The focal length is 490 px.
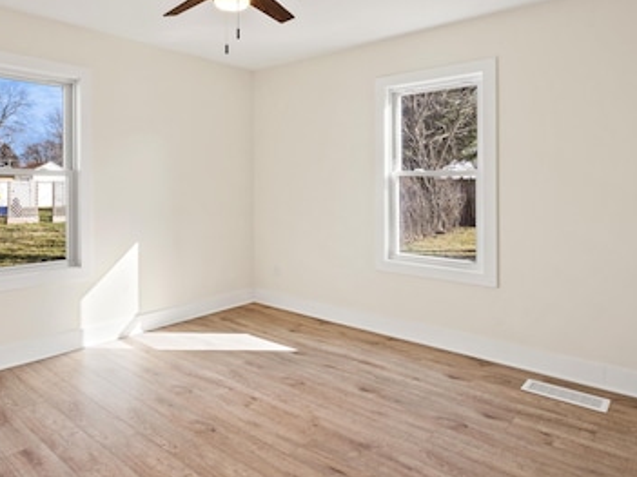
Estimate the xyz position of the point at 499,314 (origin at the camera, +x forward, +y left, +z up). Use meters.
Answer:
(3.99, -1.28, -0.53)

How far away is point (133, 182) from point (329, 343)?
2150mm

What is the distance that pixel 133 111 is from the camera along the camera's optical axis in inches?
156

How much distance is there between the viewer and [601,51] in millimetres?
3397

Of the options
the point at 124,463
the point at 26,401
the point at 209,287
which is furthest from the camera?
the point at 209,287

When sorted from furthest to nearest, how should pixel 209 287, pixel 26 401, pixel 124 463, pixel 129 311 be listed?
pixel 209 287, pixel 129 311, pixel 26 401, pixel 124 463

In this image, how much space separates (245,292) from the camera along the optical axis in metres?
5.36

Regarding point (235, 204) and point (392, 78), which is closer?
point (392, 78)

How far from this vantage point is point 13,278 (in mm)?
3243

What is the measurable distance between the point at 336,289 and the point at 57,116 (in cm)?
294

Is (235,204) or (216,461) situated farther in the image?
(235,204)

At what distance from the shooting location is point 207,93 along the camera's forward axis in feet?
15.3

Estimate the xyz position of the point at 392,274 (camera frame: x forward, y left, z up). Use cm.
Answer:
(448, -59, -29)

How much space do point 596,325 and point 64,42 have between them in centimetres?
424

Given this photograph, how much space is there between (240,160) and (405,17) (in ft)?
7.39

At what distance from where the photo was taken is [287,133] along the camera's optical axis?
499 cm

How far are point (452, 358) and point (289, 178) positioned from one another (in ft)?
7.25

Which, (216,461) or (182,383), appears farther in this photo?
(182,383)

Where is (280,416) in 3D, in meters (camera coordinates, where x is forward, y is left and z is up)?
(2.93, 0.25, -1.00)

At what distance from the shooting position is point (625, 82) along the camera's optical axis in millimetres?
3356

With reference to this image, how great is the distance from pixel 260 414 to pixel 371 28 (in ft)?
9.74

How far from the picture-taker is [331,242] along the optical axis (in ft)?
15.8

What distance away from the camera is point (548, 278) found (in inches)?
149
